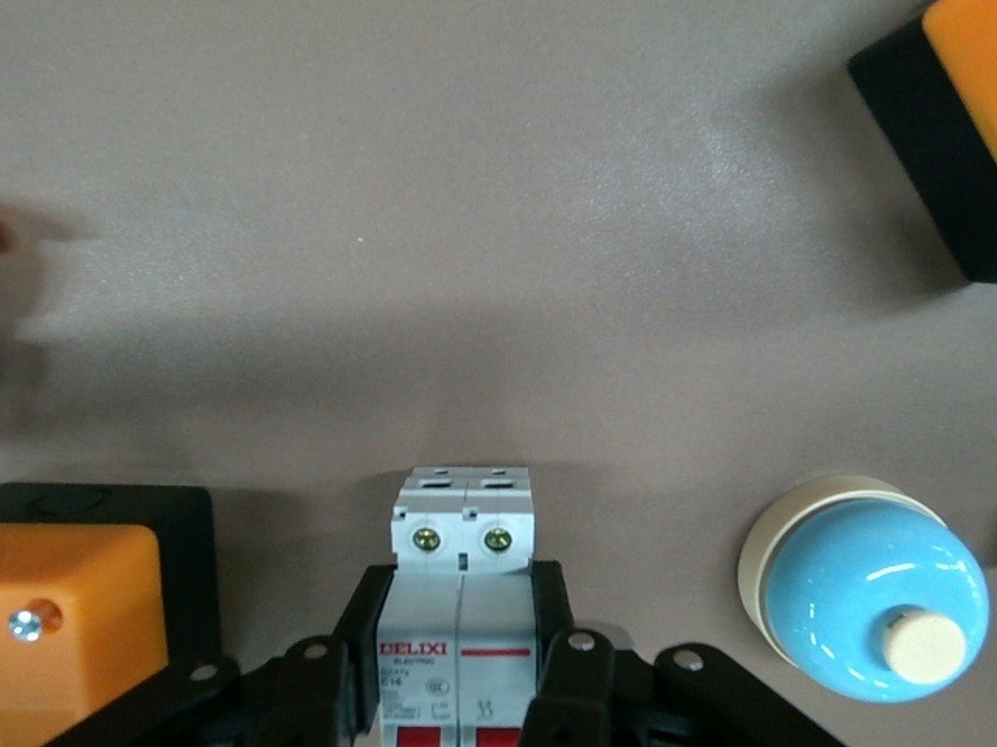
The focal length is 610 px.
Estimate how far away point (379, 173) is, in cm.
17.3
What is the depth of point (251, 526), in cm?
19.2
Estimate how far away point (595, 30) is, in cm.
16.6
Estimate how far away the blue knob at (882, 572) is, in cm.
17.2
